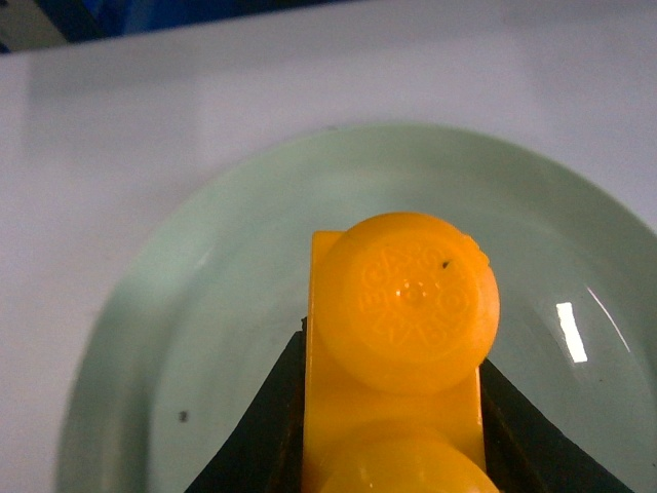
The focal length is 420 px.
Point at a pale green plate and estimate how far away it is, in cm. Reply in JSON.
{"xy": [195, 328], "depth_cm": 14.1}
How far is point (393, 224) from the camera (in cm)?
7.1
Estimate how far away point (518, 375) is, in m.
0.13
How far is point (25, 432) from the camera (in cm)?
13.8
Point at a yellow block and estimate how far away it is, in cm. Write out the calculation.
Location: (404, 300)
Opposite edges: (306, 352), (485, 353)
Span in pixels = √((485 - 306)² + (353 - 352)²) = 179 px
Actual span ≈ 3.0 cm
Distance from the camera = focal length · actual span / span in pixels = 420 · 3.0 / 179 = 7.0 cm
